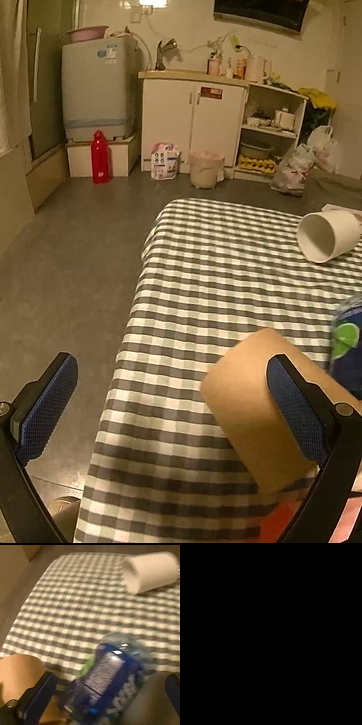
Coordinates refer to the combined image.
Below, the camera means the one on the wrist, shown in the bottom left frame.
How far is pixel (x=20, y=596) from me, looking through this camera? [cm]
Somewhere near 109.5 cm.
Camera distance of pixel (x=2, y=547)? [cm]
92.5 cm or so.
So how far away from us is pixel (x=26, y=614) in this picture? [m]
It's 0.284 m away.
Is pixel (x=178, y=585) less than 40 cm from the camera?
Yes
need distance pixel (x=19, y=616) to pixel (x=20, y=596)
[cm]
Around 96.1 cm, point to point.
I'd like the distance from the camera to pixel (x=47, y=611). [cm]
It's 27.9 cm away.
